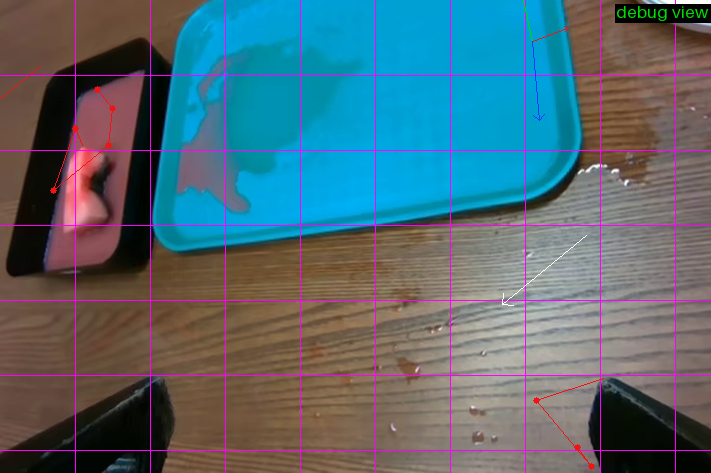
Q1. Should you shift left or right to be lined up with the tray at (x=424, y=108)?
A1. right

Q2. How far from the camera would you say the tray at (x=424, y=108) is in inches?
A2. 14.6 inches

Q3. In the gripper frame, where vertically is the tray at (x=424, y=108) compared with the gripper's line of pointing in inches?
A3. up 0.8 inches

